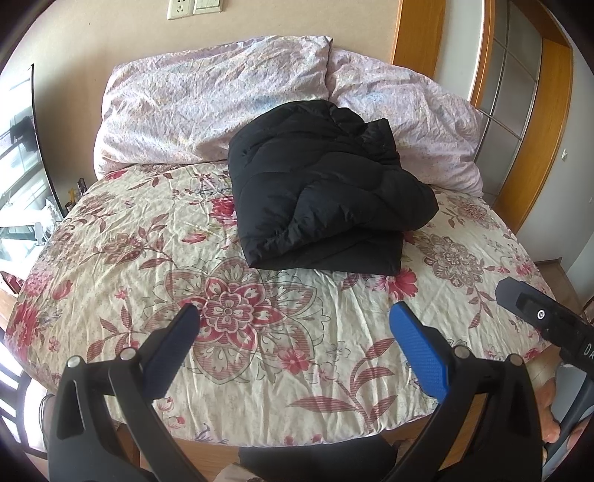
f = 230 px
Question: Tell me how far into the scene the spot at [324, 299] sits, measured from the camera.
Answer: 26.0 cm

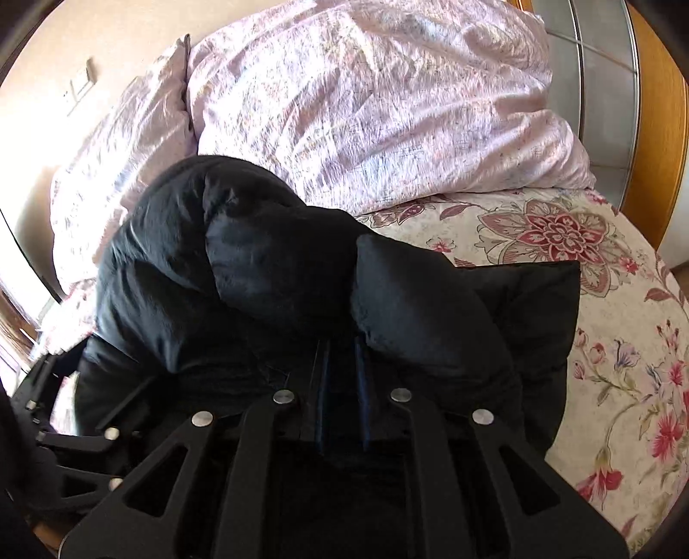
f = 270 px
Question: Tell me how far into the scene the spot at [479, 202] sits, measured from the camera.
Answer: 26.0 cm

